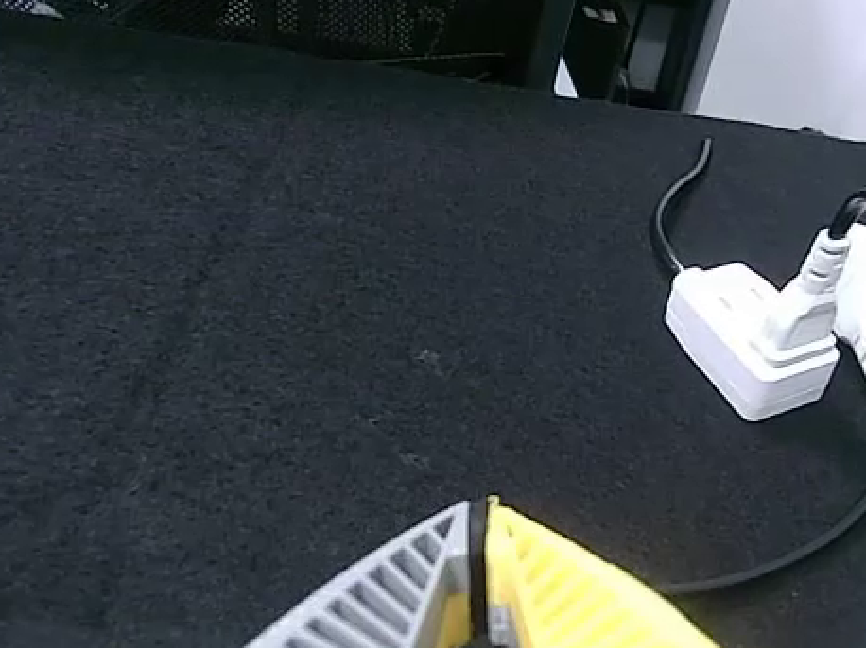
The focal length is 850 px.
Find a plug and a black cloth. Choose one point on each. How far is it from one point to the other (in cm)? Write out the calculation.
Plug: at (759, 339), depth ~ 23.3 cm
Black cloth: at (278, 305), depth ~ 24.5 cm
Gap in the image plane ~ 13.4 cm
Depth gap = 24.5 - 23.3 = 1.2 cm
Total distance = sqrt(gap in the image plane**2 + depth gap**2) = sqrt(13.4**2 + 1.2**2) = 13.5 cm
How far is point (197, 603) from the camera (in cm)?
17.5
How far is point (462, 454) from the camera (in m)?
0.215
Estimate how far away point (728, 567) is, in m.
0.204
